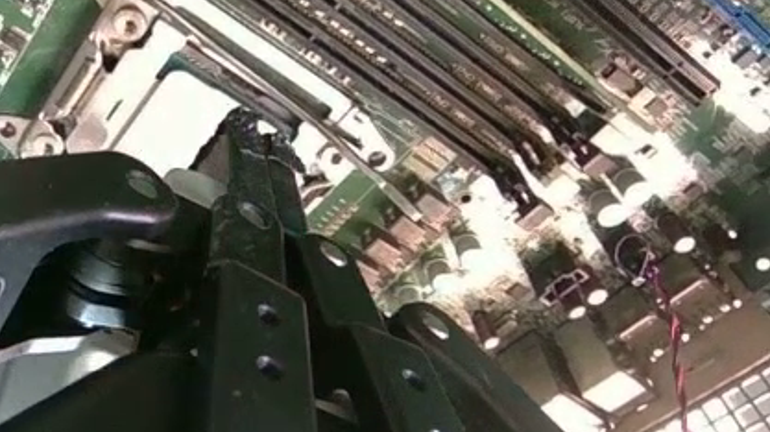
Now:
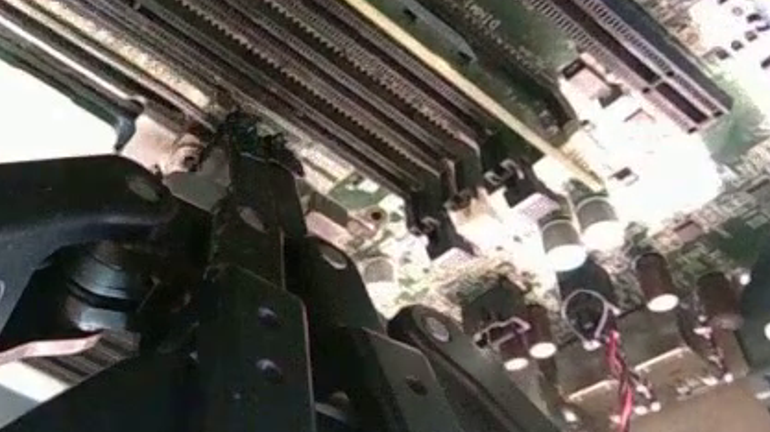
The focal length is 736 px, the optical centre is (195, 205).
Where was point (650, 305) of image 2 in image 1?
[676, 248]
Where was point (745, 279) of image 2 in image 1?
[736, 228]
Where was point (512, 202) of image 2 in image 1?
[581, 163]
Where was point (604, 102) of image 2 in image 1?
[631, 94]
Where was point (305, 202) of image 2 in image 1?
[413, 190]
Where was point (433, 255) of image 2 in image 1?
[523, 213]
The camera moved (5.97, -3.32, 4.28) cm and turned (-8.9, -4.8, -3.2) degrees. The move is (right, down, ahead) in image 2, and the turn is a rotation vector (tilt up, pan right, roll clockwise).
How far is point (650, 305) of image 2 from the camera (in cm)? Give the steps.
In image 1: (676, 248)
Lens distortion: small
Corrected for the turn = (676, 248) rotated by (8.9, 4.8, 3.2) degrees = (769, 163)
Disparity in y = 163 - 305 = -142 px
Pixels from centre = 163 - 205 = -42 px
Depth = (focal length * move down - pixels from centre * move ahead) / disparity = (736 * (-3.32) - (-42) * 4.28) / (-142) = (-2443.52 - (-179.76)) / (-142) = -2263.76 / (-142) = 15.9 cm
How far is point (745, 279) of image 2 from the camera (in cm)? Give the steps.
In image 1: (736, 228)
Lens distortion: too large to triangulate
Depth by eye ≈ 16.5 cm
